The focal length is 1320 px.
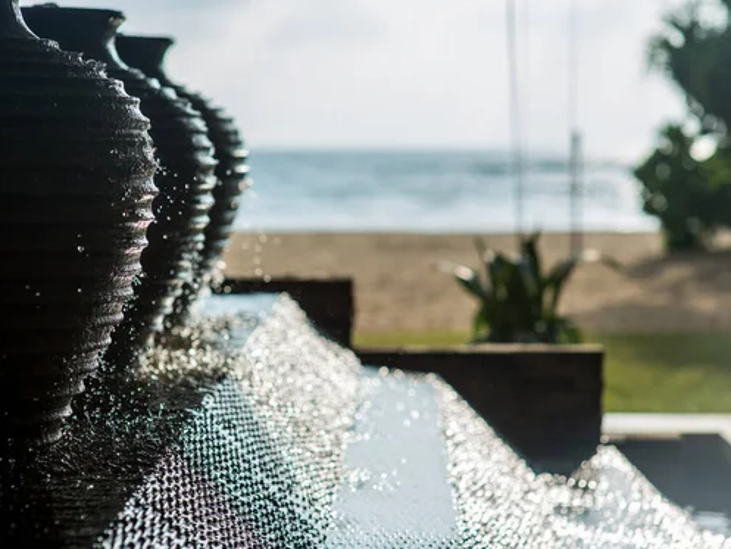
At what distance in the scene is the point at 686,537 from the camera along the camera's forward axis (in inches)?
124

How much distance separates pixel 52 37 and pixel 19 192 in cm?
91

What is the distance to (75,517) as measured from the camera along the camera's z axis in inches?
71.2

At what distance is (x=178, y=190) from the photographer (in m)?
2.95

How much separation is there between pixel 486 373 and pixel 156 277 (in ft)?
5.84

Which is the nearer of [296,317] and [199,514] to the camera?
[199,514]

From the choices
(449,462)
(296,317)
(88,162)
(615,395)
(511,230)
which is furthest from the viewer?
(511,230)

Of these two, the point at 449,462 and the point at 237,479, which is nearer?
the point at 237,479

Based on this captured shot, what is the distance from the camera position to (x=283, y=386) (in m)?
3.10

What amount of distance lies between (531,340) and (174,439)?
3.98 m

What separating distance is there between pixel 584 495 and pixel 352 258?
48.8 ft

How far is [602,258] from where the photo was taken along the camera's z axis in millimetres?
6621

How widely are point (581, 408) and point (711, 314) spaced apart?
25.3ft

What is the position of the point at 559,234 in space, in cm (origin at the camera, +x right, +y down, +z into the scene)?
(358, -73, 2446)

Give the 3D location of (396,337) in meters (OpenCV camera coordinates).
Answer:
(0.22, 0.46, 9.60)

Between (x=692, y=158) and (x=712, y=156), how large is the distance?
0.26 m

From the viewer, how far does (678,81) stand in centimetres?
1853

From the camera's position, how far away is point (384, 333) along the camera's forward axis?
395 inches

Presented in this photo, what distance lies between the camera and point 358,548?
7.37 ft

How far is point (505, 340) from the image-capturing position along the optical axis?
619 centimetres

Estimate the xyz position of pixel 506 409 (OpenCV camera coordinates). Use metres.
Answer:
(0.47, 0.45, 4.45)

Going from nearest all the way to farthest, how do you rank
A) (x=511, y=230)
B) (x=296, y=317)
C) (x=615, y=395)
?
1. (x=296, y=317)
2. (x=615, y=395)
3. (x=511, y=230)

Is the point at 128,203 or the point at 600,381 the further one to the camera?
the point at 600,381
